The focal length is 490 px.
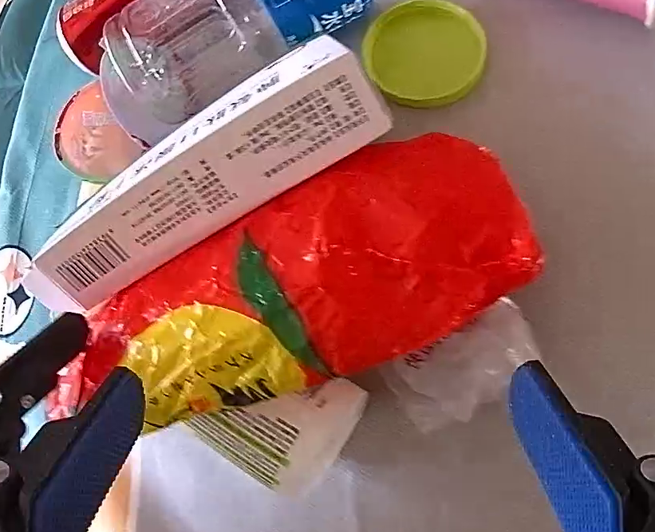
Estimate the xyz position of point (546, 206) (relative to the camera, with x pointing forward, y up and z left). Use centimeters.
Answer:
(18.2, 2.3, -8.8)

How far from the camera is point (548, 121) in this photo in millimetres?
187

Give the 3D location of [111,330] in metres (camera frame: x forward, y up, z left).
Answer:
(0.164, -0.024, 0.078)

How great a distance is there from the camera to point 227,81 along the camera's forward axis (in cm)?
19.9

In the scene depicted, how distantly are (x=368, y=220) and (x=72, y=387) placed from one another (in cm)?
12.5

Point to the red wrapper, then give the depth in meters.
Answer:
(375,243), 0.146 meters

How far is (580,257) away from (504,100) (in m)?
0.07

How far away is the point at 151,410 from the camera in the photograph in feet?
0.48

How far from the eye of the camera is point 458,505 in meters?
0.17

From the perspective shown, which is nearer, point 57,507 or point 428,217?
point 57,507

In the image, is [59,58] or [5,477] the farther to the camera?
[59,58]

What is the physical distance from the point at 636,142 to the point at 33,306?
329 mm

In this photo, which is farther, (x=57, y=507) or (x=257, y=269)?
(x=257, y=269)

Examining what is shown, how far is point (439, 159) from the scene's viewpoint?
156mm

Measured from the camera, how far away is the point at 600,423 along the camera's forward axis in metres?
0.08

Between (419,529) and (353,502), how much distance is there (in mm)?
30

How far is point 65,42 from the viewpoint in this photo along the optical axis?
0.735 feet

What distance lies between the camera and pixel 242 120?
0.470 feet
